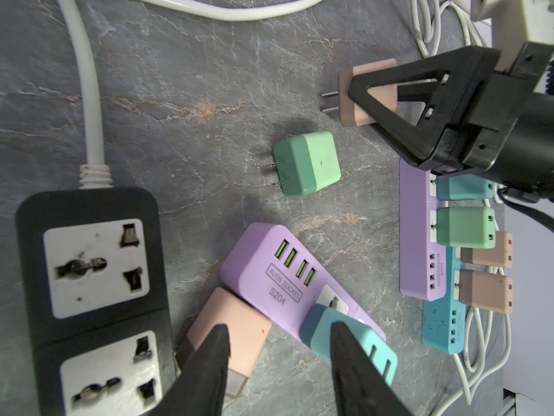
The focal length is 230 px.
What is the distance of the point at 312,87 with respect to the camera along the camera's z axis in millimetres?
213

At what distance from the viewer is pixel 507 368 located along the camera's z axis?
55.4 cm

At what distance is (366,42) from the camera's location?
26.0 cm

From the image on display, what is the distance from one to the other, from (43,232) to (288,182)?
0.450 ft

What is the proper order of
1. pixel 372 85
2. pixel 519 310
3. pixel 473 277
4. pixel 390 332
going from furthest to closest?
1. pixel 519 310
2. pixel 473 277
3. pixel 390 332
4. pixel 372 85

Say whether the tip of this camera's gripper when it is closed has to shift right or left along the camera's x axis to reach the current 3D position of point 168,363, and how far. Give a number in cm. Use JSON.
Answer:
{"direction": "left", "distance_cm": 5.2}

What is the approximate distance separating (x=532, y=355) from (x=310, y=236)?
68.0 centimetres

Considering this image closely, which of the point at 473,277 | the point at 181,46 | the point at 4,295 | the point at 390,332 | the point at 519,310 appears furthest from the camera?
the point at 519,310

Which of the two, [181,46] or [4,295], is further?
[181,46]

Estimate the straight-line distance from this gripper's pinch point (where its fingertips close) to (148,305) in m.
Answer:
0.062

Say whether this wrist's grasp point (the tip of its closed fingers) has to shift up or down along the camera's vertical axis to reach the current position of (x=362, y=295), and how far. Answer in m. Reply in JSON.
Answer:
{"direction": "down", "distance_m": 0.035}

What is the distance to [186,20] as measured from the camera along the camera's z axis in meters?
0.153

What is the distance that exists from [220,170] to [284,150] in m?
0.048

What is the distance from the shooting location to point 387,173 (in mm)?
276

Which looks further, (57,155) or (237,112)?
(237,112)

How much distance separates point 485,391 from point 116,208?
0.652 meters

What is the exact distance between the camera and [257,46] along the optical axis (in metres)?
0.182

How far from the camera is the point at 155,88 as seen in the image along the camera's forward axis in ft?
0.465

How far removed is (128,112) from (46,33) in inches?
1.81

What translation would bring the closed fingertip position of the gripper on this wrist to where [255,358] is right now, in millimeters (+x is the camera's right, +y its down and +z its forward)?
(-12, 38, 52)

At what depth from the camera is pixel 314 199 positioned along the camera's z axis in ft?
0.695

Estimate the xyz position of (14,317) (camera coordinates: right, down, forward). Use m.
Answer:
(-0.121, 0.047, 0.108)

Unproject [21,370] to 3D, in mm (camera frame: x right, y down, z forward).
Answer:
(-118, 70, 109)

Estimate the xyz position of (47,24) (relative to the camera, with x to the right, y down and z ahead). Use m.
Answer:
(-0.115, -0.086, 0.115)

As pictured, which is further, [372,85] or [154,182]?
[372,85]

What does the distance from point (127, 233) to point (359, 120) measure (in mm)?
180

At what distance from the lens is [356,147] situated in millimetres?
246
